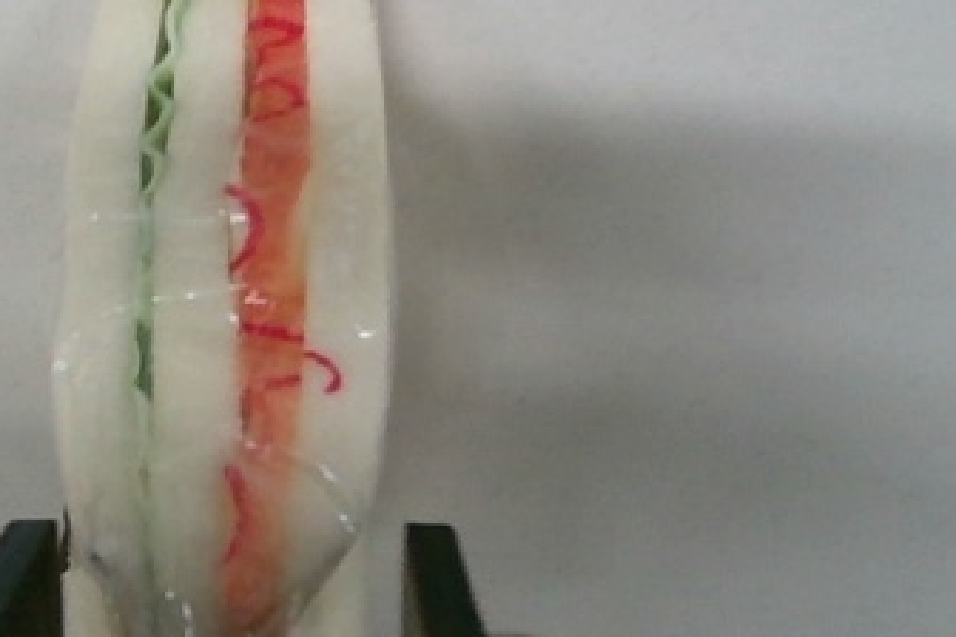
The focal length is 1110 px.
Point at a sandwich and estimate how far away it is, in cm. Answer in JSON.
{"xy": [231, 373], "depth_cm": 14.8}
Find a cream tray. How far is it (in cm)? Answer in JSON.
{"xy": [826, 95], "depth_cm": 20.5}
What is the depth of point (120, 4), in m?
0.184
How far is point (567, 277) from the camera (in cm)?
21.7
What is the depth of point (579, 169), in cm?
21.1
